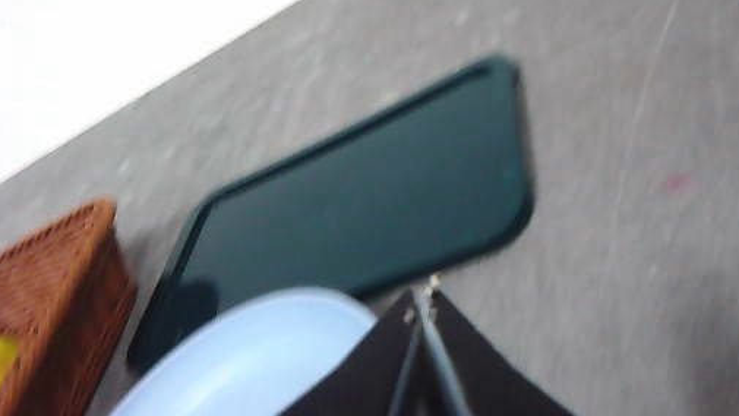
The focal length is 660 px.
Looking down the gripper's axis, the fingertips are behind the plate at (234, 372) by 0.157m.
In the wrist camera image, pointing straight at the plate at (234, 372) requires the gripper to move down.
To be in line with the plate at (234, 372), the fingertips should slide 0.090m left.
